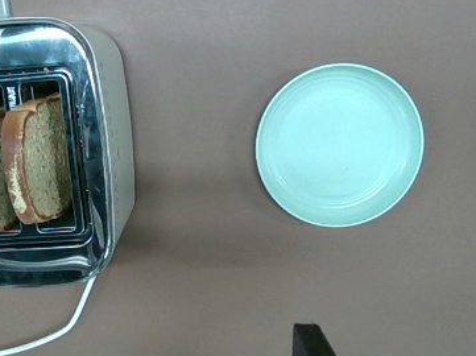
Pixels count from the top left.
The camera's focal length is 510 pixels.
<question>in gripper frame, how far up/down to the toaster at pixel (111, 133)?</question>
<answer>4 centimeters up.</answer>
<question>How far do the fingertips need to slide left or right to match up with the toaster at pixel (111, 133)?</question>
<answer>5 centimeters to the left.</answer>
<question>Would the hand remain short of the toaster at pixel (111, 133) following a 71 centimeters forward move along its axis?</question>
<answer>No.</answer>
